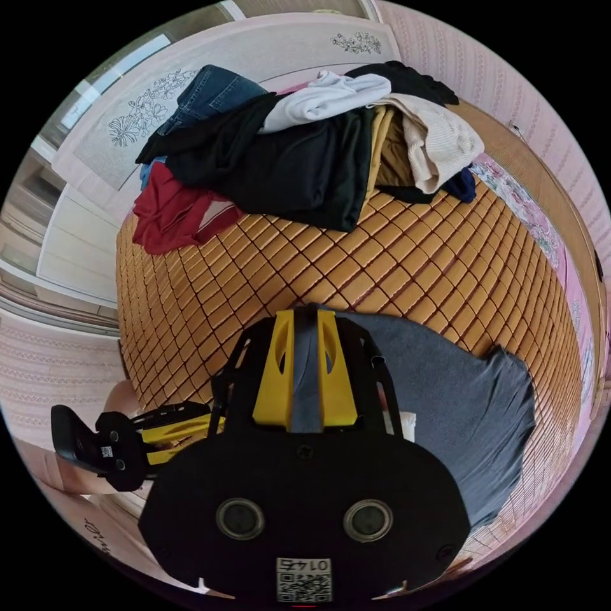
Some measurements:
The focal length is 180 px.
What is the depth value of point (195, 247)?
24.7 centimeters
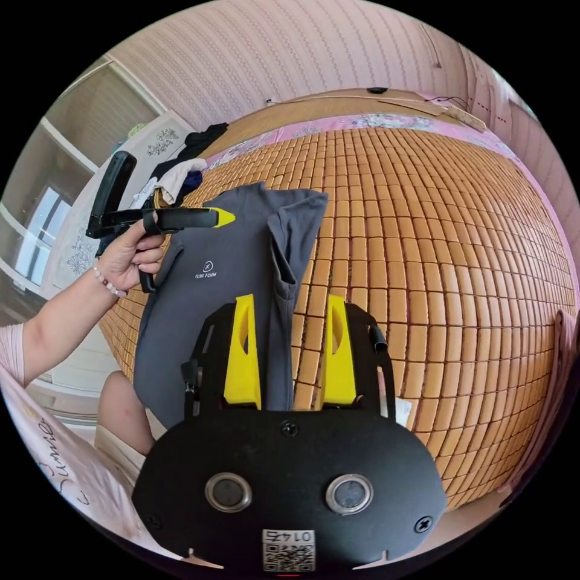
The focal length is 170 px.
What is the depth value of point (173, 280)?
31.6 centimeters
